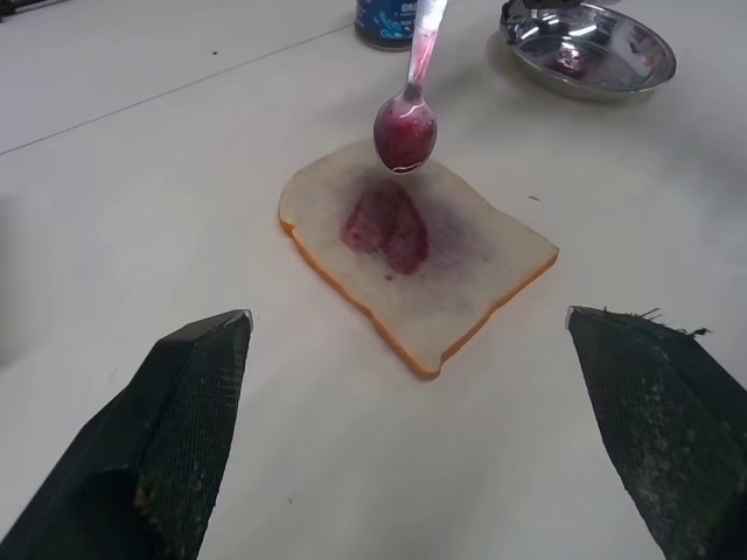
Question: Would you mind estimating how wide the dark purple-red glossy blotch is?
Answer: 4.5 centimeters

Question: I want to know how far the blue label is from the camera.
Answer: 34.2 centimeters

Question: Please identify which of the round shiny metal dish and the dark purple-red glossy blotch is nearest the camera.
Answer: The dark purple-red glossy blotch

